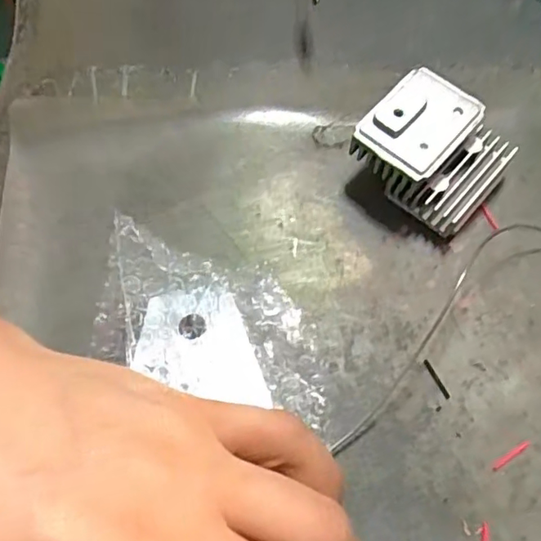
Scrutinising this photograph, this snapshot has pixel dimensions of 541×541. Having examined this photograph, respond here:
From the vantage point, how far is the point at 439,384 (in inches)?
7.72

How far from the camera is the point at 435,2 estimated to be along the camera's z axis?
0.28 meters

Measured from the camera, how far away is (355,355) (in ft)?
0.65

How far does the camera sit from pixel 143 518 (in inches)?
5.00

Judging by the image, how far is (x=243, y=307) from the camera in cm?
18.1

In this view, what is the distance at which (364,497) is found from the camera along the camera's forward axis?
181 millimetres

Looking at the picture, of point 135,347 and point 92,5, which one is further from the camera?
point 92,5

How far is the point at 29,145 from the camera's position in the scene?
0.23 metres

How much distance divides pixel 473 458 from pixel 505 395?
2.5cm

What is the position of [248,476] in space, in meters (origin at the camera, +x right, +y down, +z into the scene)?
(-0.005, 0.052, 0.142)

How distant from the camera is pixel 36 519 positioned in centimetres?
12.1

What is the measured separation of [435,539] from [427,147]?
5.26 inches

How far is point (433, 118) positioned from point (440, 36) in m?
0.08

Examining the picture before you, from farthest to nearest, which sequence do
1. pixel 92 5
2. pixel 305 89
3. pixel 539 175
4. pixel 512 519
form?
pixel 92 5 > pixel 305 89 > pixel 539 175 > pixel 512 519

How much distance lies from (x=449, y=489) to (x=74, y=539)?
0.12 m

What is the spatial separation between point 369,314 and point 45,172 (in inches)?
5.54

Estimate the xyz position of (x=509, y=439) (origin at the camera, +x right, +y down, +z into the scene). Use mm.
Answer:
(81, 57, 189)

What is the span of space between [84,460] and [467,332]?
0.455 feet

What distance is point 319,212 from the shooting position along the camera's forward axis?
0.726 feet

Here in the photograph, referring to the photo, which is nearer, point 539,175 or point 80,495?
point 80,495

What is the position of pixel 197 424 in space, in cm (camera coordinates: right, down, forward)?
(-2.0, 4.1, 15.0)

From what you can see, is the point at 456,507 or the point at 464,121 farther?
the point at 464,121

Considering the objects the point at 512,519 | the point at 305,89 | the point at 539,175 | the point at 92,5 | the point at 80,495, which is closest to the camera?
the point at 80,495
